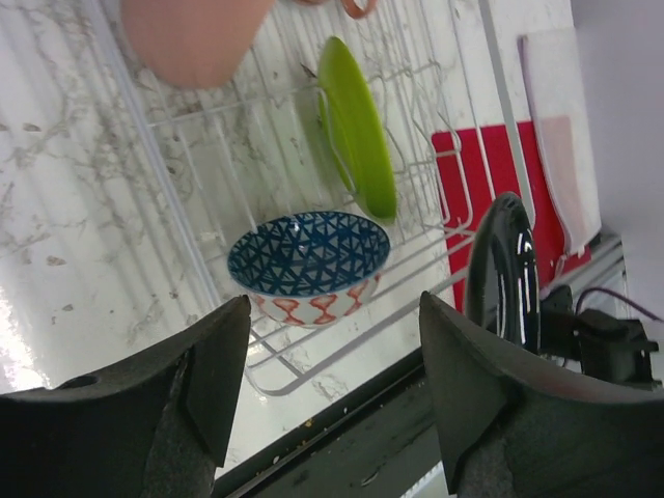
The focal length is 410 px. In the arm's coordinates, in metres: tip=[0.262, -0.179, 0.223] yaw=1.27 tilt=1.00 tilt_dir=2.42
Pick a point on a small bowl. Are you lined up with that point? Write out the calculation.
Small bowl: pixel (308, 266)
Where the gripper would land if lowered straight down: (195, 274)
Offset right in the picture ≈ 0.085 m
Offset up in the picture ≈ 0.005 m
Picture right, in the arm's axes = (cos(yaw), sin(yaw)) = (cos(1.27), sin(1.27)) = (0.296, 0.955)
Picture up, in the arm's axes = (-sin(yaw), cos(yaw)) = (-0.955, 0.296)
Move = offset right · picture right + offset up · picture up = 0.085 · (0.296, 0.955) + 0.005 · (-0.955, 0.296) = (0.020, 0.083) m
Target = tip + move = (0.262, -0.179) + (0.020, 0.083) = (0.282, -0.096) m
Distance to move = √(0.020² + 0.083²) = 0.085 m
Lined up (within 0.02 m)? 0.085 ≥ 0.02, so no
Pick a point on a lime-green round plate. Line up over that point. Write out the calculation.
Lime-green round plate: pixel (357, 123)
Where the gripper would land if lowered straight down: (195, 274)
Offset right in the picture ≈ 0.072 m
Offset up in the picture ≈ 0.100 m
Picture right, in the arm's axes = (cos(yaw), sin(yaw)) = (cos(1.27), sin(1.27)) = (0.296, 0.955)
Picture up, in the arm's axes = (-sin(yaw), cos(yaw)) = (-0.955, 0.296)
Move = offset right · picture right + offset up · picture up = 0.072 · (0.296, 0.955) + 0.100 · (-0.955, 0.296) = (-0.074, 0.098) m
Target = tip + move = (0.262, -0.179) + (-0.074, 0.098) = (0.188, -0.081) m
Distance to move = √((-0.074)² + 0.098²) = 0.123 m
Lined up already (within 0.02 m)? 0.123 ≥ 0.02, so no
